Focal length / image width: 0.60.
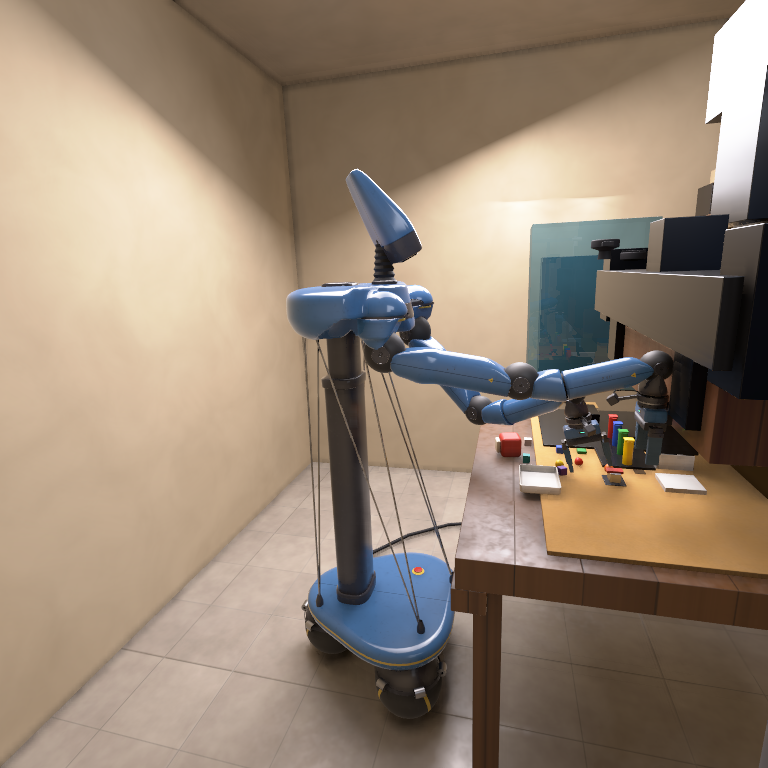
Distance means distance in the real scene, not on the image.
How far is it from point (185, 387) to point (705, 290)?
6.665 ft

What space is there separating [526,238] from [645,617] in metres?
2.090

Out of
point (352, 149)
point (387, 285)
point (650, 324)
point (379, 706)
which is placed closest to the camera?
point (650, 324)

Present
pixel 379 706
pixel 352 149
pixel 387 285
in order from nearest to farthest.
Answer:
pixel 387 285 < pixel 379 706 < pixel 352 149

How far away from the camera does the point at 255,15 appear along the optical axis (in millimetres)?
2209

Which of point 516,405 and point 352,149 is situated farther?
point 352,149

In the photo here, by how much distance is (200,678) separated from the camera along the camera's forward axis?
5.617ft

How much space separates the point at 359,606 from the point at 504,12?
2726 mm

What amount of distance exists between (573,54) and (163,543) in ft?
10.759

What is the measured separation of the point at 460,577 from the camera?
1065 millimetres

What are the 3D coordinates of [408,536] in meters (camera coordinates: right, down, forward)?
(0.132, 0.824, 2.547)

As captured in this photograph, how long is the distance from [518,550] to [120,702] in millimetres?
1517

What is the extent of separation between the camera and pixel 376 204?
4.292 feet

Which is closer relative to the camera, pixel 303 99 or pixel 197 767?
pixel 197 767

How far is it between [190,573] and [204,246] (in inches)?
62.50

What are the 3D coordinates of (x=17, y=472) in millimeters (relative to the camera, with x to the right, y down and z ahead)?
(-1131, 273, 1454)

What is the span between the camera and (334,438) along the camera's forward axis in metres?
1.536

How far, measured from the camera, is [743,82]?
4.154ft

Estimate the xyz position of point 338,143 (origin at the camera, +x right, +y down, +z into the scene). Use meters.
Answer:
(-0.293, -1.550, 3.039)

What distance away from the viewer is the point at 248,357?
272.7 cm

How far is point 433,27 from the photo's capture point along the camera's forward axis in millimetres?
2384

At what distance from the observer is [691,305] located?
920 mm

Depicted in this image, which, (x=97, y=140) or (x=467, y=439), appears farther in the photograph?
(x=467, y=439)
